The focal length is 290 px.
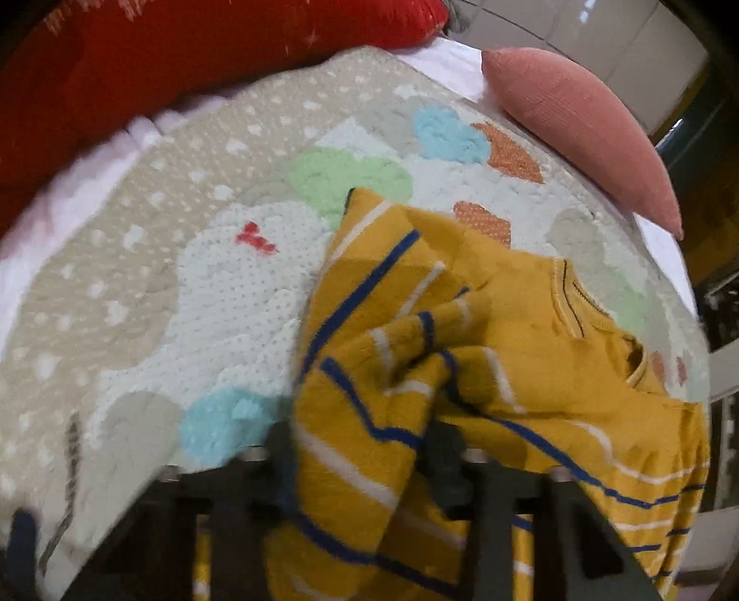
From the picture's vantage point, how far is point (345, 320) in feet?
0.371

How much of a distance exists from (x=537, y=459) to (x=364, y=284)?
0.116 m

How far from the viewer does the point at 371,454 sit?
0.082 m

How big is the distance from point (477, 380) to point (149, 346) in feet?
0.485

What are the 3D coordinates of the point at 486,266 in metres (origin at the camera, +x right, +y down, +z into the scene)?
(0.067, -0.020, 0.157)

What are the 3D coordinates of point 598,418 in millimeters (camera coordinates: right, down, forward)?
(143, 69, 130)

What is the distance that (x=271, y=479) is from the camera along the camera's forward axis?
7.3 cm

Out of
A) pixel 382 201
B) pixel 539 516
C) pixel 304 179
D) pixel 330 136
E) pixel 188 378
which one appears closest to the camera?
pixel 539 516

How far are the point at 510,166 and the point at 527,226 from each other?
3.27 inches

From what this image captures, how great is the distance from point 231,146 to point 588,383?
28.1 cm

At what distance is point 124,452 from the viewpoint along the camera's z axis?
0.264 ft

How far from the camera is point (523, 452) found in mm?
107

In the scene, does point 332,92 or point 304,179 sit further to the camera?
point 332,92

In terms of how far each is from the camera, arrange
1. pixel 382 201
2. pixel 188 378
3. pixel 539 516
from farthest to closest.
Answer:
pixel 382 201
pixel 188 378
pixel 539 516

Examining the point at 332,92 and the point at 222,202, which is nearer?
the point at 222,202

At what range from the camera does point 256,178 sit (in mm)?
162

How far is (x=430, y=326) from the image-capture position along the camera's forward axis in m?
0.109

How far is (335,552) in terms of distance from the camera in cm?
6.4

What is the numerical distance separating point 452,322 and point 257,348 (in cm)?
8.4

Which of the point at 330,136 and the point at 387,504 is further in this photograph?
the point at 330,136

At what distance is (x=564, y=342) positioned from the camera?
149mm

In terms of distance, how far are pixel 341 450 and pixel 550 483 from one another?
0.064 m

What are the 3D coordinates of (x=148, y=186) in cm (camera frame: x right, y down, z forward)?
(-14.1, -7.7, 13.9)
